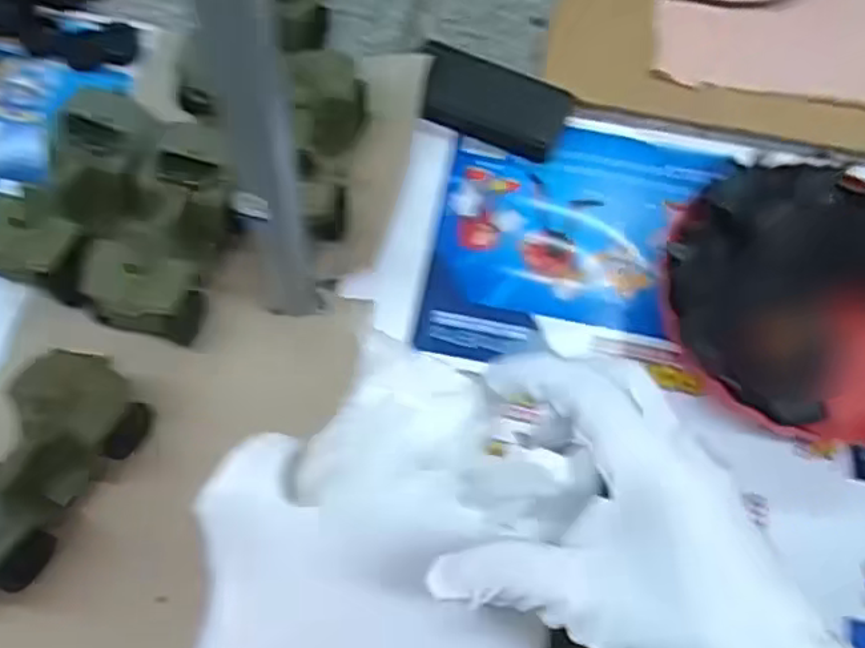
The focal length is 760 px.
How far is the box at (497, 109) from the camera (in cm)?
68.9
